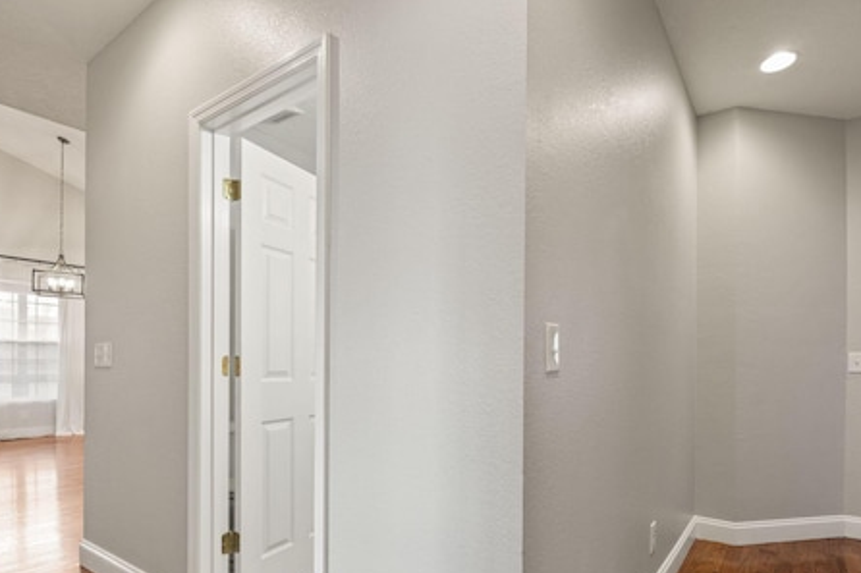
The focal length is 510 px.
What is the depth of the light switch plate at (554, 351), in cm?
130.7
